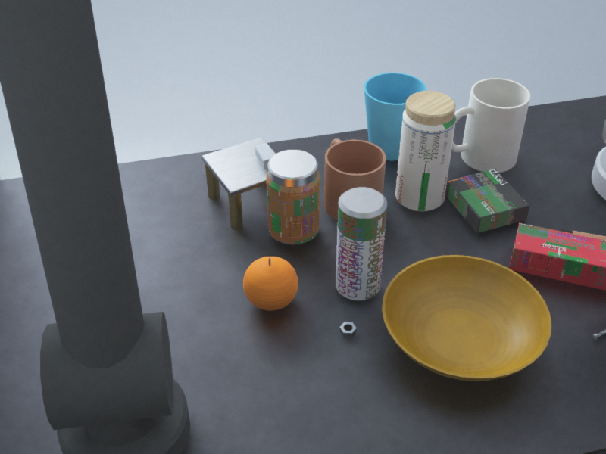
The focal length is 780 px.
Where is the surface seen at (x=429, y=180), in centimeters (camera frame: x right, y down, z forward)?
(16.2, -6.0, 100.1)

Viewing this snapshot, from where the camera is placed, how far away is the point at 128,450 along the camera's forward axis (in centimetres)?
72.5

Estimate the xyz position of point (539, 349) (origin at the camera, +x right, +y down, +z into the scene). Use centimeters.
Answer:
(24.5, 12.7, 80.9)

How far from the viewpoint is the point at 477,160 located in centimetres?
110.2

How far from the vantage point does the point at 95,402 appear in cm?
67.1

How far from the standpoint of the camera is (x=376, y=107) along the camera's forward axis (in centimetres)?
106.9

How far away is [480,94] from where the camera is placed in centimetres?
110.4

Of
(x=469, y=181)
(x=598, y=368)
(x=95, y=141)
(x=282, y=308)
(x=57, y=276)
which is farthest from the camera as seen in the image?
(x=469, y=181)

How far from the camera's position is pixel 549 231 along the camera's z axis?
95.5 centimetres

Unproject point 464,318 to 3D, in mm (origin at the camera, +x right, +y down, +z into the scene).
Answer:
(184, 105, 890)

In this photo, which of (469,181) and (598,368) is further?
(469,181)

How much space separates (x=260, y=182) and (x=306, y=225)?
3.17 inches

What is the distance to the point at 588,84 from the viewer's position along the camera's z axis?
2.462 m

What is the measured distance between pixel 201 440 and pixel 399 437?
196 mm

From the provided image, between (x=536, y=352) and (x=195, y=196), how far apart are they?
497 mm

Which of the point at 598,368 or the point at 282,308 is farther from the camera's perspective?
the point at 282,308

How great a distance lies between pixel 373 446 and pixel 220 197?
1.419 feet

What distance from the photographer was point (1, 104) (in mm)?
2387

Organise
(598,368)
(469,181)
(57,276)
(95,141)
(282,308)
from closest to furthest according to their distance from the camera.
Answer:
(95,141) < (57,276) < (598,368) < (282,308) < (469,181)

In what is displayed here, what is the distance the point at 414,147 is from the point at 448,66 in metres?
1.664

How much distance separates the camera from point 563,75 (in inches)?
98.63

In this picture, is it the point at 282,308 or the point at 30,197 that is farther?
the point at 282,308

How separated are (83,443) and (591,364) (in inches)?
20.93
